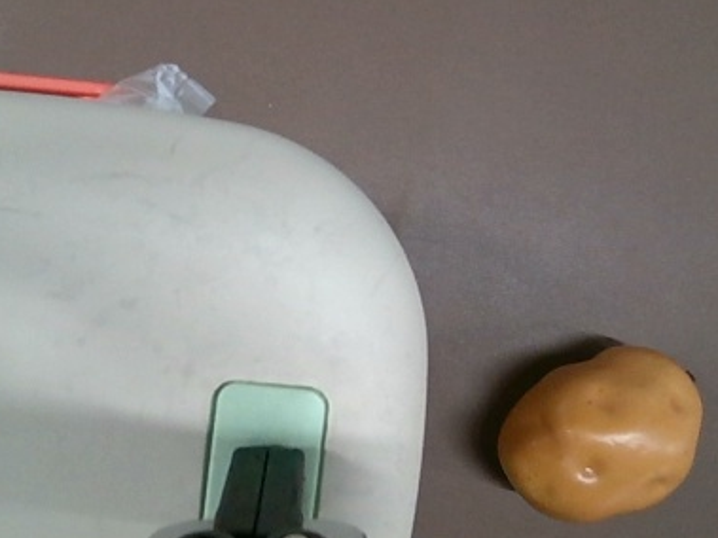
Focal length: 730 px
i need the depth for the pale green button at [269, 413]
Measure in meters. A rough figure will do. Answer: 0.16 meters
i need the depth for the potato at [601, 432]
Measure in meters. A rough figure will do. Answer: 0.30 meters
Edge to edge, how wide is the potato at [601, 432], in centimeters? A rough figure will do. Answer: 9 centimeters
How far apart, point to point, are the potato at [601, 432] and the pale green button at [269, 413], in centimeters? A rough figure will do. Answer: 19 centimeters
